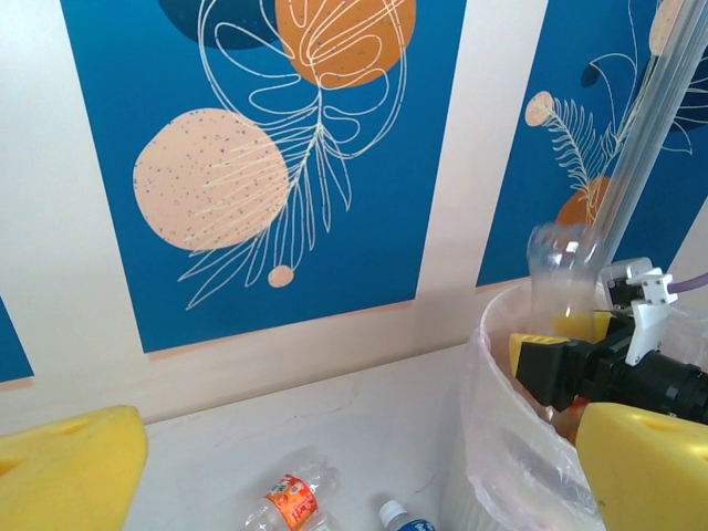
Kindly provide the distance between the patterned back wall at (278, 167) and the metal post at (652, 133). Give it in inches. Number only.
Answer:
24.6
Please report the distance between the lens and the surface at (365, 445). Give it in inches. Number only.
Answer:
24.8
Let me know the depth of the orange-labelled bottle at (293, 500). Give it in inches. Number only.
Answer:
19.5
